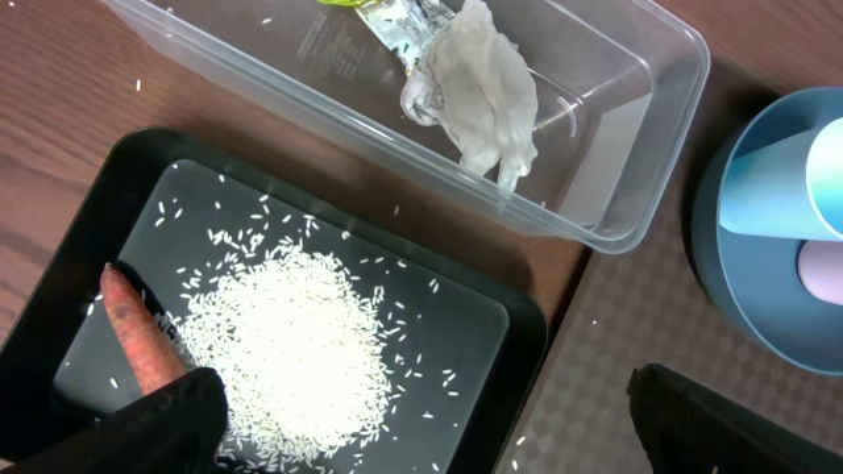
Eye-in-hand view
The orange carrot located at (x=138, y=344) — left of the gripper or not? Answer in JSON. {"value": true}
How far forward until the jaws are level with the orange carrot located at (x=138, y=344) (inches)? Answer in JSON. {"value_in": 4.7}
